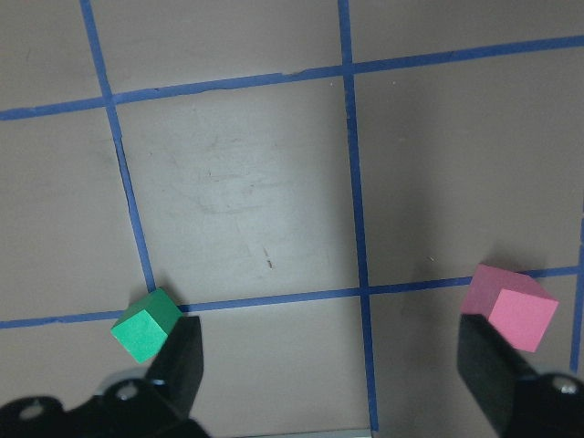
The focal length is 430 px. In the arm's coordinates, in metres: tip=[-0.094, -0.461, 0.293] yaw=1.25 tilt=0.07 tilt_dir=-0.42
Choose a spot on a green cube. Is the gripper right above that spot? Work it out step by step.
Green cube: pixel (144, 326)
Going straight down, the gripper lands at: (318, 176)
Gap right in the picture ~ -0.180 m
Gap up in the picture ~ -0.144 m
Picture right, in the arm's axes = (cos(yaw), sin(yaw)) = (cos(1.25), sin(1.25)) = (0.315, 0.949)
Picture up, in the arm's axes = (-sin(yaw), cos(yaw)) = (-0.949, 0.315)
Move = gap right * picture right + gap up * picture up = -0.180 * (0.315, 0.949) + (-0.144) * (-0.949, 0.315) = (0.080, -0.216) m
Target = tip + move = (-0.094, -0.461) + (0.080, -0.216) = (-0.014, -0.677) m
Distance to move = sqrt(0.080**2 + (-0.216)**2) = 0.230 m
Lined up (within 0.02 m)? 0.230 >= 0.02, so no
